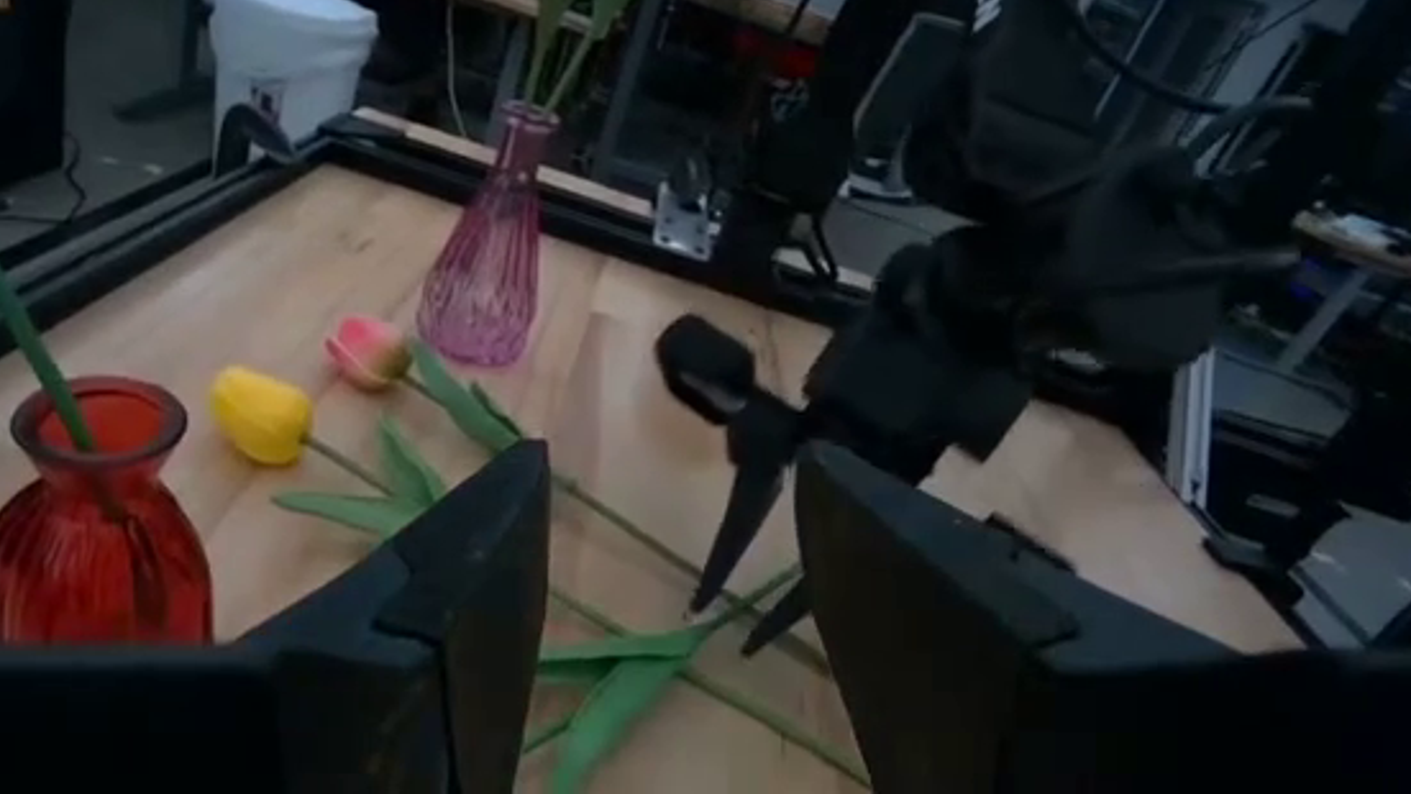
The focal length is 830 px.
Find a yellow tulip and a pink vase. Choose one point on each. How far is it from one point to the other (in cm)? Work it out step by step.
Yellow tulip: at (259, 408), depth ≈ 35.4 cm
Pink vase: at (477, 311), depth ≈ 48.2 cm
Offset across the image ≈ 8.6 cm
Depth offset = 48.2 − 35.4 = 12.8 cm
Distance = √(offset across the image² + depth offset²) = √(8.6² + 12.8²) = 15.4 cm
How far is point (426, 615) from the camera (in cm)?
6.2
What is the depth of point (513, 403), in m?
0.466
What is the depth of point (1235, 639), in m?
0.484
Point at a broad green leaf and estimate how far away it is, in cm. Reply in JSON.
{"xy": [413, 482], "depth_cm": 37.0}
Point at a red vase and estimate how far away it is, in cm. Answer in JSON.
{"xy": [96, 575], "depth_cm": 20.9}
